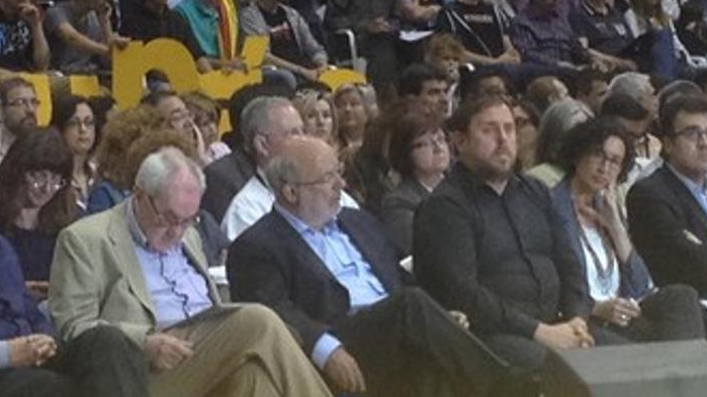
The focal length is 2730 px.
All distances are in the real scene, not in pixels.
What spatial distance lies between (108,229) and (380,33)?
8356mm

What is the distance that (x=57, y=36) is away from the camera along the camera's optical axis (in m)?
13.8

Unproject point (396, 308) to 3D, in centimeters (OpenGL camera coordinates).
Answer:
(12, -31, -767)

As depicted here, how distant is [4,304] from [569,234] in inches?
79.9

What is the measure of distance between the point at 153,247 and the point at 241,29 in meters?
7.41

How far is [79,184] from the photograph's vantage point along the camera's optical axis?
383 inches

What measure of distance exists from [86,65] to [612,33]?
14.4 ft

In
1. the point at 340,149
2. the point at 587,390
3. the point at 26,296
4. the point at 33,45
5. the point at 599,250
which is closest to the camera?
the point at 587,390

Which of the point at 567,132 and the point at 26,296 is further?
the point at 567,132

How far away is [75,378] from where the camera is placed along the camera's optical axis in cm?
708

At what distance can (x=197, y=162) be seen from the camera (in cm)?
843

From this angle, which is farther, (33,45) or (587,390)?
(33,45)

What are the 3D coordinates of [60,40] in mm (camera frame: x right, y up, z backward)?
(-1480, 796, -13778)

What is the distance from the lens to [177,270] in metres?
7.74

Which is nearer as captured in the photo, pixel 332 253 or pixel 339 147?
pixel 332 253

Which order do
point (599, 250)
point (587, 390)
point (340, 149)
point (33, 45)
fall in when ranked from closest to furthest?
point (587, 390)
point (599, 250)
point (340, 149)
point (33, 45)

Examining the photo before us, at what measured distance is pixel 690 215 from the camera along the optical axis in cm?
913

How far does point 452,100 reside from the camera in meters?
13.3

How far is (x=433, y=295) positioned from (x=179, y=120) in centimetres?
187

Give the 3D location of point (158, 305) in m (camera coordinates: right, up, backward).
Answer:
(-0.55, -0.30, -7.63)

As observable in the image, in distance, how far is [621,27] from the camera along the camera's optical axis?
17.1 metres

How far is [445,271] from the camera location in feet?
26.8

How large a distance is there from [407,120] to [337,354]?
1.95 metres
